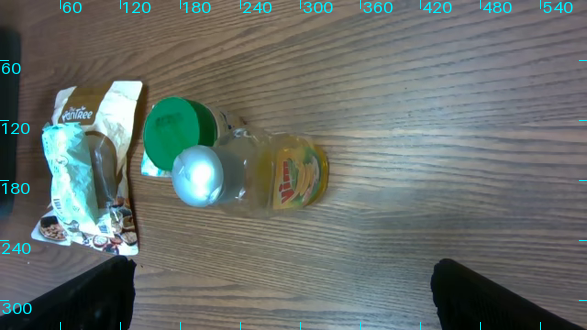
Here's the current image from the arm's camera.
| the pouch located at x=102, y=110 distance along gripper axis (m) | 0.28 |
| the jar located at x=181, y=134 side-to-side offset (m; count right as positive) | -0.09 |
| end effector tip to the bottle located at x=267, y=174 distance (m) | 0.09 |
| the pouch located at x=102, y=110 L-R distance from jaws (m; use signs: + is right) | -0.23 |
